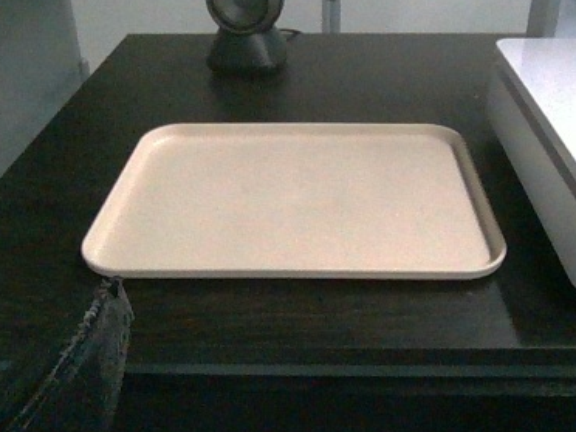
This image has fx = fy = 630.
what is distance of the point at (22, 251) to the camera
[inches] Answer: Approximately 18.6 in.
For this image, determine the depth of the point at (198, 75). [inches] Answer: 29.2 in, roughly.
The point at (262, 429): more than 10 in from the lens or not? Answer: Yes
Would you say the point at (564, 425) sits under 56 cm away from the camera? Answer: Yes
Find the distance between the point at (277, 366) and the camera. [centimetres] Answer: That's 38.8 cm.
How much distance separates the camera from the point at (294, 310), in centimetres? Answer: Roughly 41.0 cm from the viewpoint.
